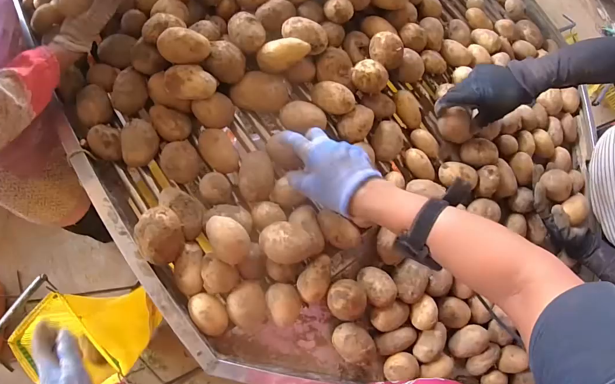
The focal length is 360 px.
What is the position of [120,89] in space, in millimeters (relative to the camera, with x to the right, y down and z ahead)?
(-281, -162, 479)

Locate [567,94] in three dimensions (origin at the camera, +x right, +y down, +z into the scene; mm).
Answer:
(606, -232, 648)

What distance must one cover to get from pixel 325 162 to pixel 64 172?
1.947ft

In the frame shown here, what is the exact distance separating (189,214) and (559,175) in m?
0.584

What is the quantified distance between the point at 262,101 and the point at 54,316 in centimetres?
54.4

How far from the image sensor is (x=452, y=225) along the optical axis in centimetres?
33.9

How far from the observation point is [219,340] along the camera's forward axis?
18.74 inches

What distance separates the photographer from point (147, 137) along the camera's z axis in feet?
1.541

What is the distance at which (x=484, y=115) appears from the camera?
50.0 centimetres

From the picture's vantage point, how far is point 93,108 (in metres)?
0.454

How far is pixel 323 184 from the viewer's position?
428mm

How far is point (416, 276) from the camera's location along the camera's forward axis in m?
0.499

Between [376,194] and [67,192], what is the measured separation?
0.698 metres

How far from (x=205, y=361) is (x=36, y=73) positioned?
0.461m

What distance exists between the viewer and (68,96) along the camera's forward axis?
0.461 metres

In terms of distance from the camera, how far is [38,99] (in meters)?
0.390

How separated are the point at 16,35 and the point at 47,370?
0.516 meters

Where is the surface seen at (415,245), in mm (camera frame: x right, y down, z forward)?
(116, 56, 370)
